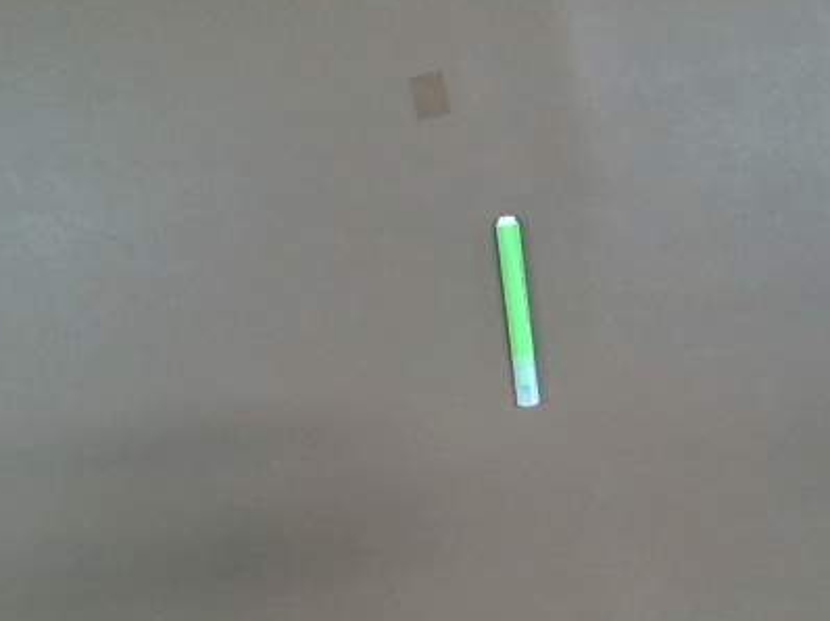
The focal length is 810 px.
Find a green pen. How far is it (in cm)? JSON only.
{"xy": [505, 228], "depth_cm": 55.6}
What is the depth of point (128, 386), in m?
0.58
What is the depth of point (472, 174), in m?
0.56
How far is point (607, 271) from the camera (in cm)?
56.3
